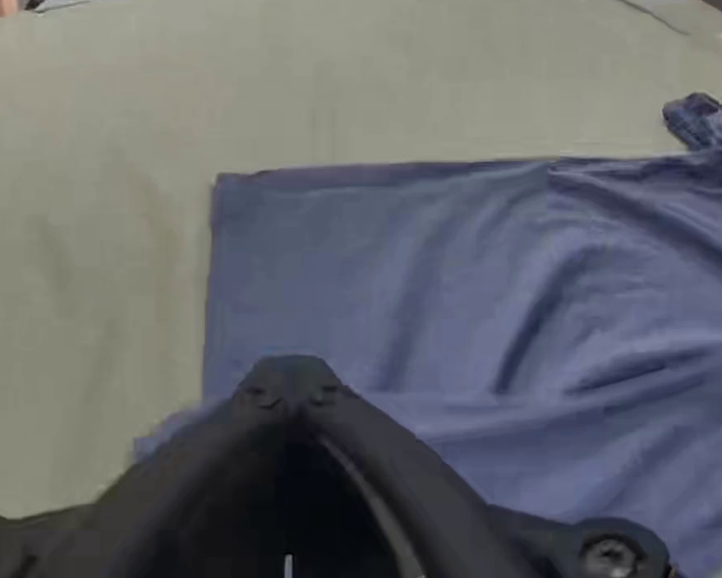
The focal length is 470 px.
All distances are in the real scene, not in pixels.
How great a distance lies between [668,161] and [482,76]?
0.794 feet

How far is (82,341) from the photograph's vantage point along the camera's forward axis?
25.0 centimetres

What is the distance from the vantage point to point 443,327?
268mm

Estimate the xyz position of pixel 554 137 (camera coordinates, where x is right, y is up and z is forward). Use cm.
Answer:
(19.1, 13.4, 41.5)

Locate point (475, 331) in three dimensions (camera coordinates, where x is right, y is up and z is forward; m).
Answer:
(0.065, -0.026, 0.264)

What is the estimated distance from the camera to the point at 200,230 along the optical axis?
31.9cm

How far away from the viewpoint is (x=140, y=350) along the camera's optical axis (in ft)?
0.824

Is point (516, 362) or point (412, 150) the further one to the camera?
point (412, 150)

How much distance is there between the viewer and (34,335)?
0.246 m

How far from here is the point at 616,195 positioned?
334 millimetres

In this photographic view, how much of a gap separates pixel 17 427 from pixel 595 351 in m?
0.320

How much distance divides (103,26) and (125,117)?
410mm

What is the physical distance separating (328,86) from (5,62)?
22.80 inches

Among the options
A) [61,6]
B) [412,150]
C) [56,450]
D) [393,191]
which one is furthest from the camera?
[61,6]

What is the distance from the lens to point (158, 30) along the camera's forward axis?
2.024 feet

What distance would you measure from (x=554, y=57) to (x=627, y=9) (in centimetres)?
44.1

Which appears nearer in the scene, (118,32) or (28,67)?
(28,67)

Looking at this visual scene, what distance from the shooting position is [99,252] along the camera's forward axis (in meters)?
0.299

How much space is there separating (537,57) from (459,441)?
54.5 centimetres

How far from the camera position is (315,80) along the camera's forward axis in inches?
19.09

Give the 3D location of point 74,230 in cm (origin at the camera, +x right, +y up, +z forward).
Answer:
(-21.7, 3.5, 31.1)

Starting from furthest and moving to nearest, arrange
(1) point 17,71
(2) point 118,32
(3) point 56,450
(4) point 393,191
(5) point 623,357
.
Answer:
1. (2) point 118,32
2. (1) point 17,71
3. (4) point 393,191
4. (5) point 623,357
5. (3) point 56,450

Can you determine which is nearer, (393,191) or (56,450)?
(56,450)
